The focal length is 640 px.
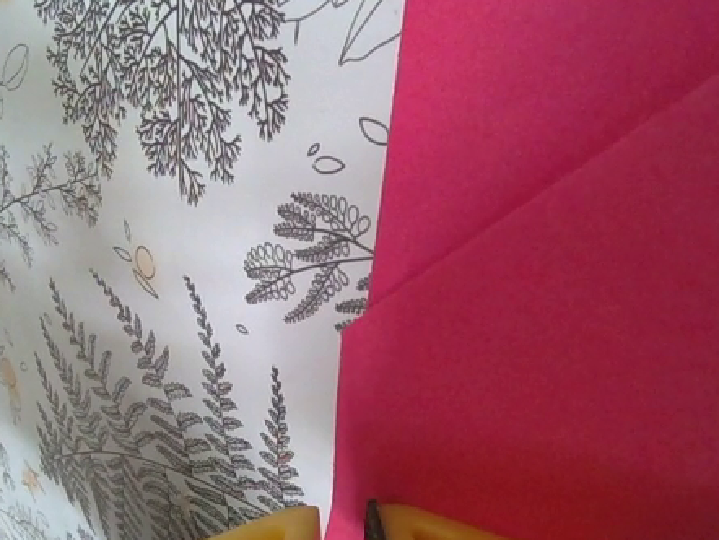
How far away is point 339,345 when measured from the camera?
100 mm

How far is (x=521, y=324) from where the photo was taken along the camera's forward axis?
0.073m

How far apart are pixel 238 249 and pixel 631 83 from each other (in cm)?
7.0

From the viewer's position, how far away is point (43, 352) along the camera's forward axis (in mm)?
194

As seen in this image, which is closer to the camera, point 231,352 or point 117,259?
point 231,352

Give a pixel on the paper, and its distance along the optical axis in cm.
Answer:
[630, 226], 6.3 cm

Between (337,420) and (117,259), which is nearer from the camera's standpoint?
(337,420)

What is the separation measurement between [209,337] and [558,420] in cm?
7.5

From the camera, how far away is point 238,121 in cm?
10.4

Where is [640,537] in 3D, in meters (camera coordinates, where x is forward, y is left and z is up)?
(0.068, -0.030, -0.029)

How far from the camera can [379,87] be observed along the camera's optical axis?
0.273 feet

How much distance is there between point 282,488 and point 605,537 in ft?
0.219

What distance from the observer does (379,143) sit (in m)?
0.085

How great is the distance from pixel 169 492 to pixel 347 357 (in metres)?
0.086

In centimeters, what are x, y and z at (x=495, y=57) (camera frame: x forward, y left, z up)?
(7.1, -1.5, 2.3)

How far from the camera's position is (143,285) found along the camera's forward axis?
0.139 metres

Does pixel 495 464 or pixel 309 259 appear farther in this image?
pixel 309 259

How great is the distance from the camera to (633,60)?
0.204 ft
